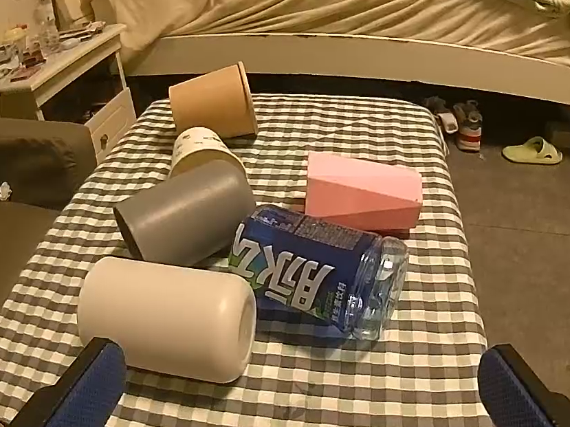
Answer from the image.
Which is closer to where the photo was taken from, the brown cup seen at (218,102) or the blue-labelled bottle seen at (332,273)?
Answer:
blue-labelled bottle
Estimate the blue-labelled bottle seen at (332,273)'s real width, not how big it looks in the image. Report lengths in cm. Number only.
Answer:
6.0
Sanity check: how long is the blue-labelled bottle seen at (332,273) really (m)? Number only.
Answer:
0.113
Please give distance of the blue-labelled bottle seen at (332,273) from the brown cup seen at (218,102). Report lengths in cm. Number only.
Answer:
26.7
